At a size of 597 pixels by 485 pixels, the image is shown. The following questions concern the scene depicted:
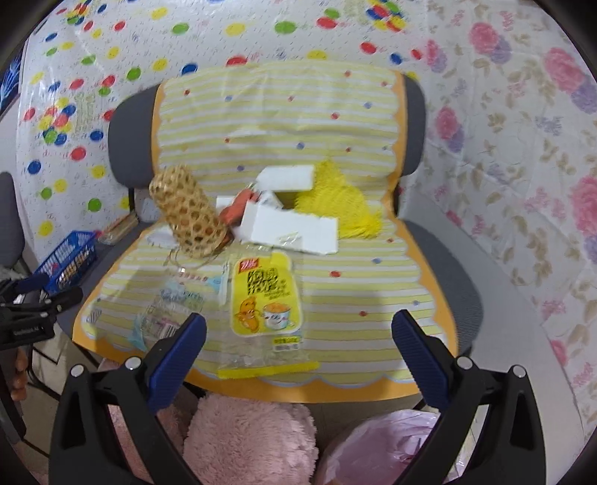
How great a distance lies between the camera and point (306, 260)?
1.135 ft

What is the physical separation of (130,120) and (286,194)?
422mm

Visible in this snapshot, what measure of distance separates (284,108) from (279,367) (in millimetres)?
434

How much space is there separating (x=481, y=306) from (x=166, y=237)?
1.870 ft

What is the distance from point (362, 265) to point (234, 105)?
1.237ft

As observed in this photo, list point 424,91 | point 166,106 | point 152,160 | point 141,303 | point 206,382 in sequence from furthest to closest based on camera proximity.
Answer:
point 424,91 > point 152,160 > point 166,106 > point 141,303 > point 206,382

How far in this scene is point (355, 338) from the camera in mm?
240

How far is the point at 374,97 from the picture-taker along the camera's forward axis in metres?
0.378

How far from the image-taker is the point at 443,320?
0.250m

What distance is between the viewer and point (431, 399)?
61mm

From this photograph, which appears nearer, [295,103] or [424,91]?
[295,103]

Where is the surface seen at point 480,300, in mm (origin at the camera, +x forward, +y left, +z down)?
(273, -288, 78)

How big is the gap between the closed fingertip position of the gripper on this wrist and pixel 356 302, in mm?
172

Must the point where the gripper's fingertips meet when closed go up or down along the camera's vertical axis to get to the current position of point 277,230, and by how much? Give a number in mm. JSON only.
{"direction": "up", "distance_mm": 70}

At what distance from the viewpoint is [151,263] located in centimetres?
34.1

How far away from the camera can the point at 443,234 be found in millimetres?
621

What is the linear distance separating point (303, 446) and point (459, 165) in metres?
0.717

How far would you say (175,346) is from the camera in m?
0.075

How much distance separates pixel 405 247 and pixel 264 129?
0.345m

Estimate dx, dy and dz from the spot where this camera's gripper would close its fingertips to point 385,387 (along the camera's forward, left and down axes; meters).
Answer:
(0.076, -0.094, 0.112)

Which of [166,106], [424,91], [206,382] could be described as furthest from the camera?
[424,91]

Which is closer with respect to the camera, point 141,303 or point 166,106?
point 141,303

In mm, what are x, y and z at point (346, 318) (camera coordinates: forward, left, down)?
(261, -58, 80)

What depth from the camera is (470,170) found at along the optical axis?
46.2 centimetres

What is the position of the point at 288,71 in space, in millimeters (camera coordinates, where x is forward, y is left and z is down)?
(362, 20, -364)

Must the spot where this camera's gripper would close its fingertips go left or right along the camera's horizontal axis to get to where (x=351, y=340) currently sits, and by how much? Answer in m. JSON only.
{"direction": "right", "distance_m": 0.058}

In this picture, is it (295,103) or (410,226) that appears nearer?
(295,103)
